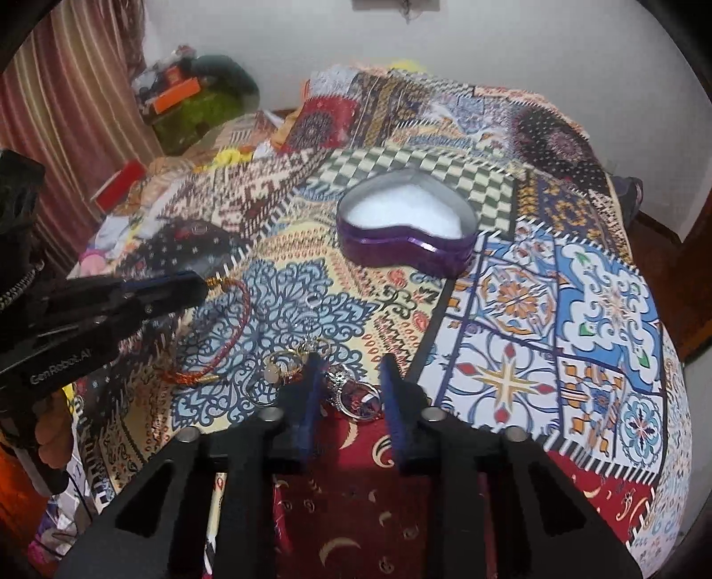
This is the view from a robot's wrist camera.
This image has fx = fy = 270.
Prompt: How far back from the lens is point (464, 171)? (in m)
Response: 0.250 m.

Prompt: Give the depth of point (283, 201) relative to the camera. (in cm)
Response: 26.1 cm.

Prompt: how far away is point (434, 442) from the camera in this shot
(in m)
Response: 0.066 m.

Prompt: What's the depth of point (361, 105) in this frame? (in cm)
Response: 50.6 cm.

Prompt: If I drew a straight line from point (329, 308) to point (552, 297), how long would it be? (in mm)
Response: 160 mm.

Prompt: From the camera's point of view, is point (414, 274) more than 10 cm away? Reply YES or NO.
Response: YES.

